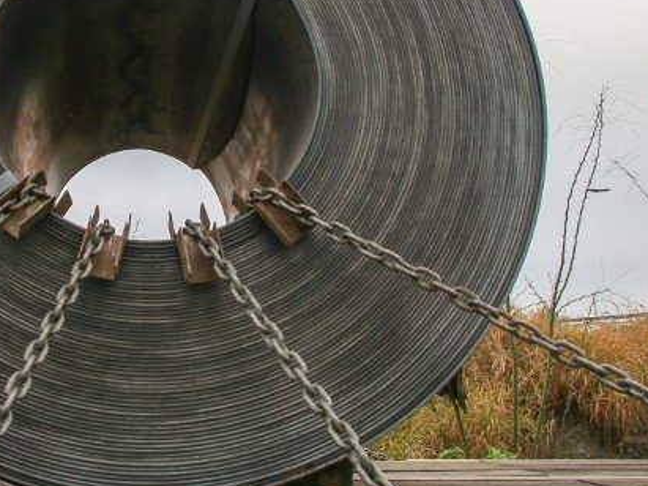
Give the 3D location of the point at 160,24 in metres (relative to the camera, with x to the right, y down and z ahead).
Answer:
(-0.45, -0.61, 2.42)

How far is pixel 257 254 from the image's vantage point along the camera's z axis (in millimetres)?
1955

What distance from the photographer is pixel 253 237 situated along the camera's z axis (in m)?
1.96

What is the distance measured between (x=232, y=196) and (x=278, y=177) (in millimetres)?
809

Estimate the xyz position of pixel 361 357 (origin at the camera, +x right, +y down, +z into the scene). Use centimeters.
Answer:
(7, 24, 202)

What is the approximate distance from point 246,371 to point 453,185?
66 cm

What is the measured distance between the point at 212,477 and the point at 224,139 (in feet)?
4.55

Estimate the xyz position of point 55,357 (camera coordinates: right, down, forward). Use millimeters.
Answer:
(-562, 244, 1830)

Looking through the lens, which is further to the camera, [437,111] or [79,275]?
[437,111]

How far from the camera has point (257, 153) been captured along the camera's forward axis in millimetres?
2710

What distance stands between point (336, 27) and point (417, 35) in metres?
0.20

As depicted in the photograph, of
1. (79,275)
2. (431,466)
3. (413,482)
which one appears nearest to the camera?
(79,275)

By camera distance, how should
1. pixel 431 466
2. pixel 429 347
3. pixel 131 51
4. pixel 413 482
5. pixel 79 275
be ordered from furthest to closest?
pixel 431 466
pixel 413 482
pixel 131 51
pixel 429 347
pixel 79 275

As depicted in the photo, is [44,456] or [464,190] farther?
[464,190]

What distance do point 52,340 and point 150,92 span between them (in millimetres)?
1192

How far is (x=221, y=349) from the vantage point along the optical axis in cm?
193

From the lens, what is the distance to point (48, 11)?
217 cm

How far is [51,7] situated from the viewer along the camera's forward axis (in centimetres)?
216

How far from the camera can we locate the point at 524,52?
2270mm

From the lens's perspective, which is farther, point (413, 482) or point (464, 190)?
point (413, 482)

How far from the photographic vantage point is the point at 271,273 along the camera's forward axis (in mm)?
1958

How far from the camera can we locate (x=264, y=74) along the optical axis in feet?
8.21

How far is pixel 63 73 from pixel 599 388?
6007 millimetres
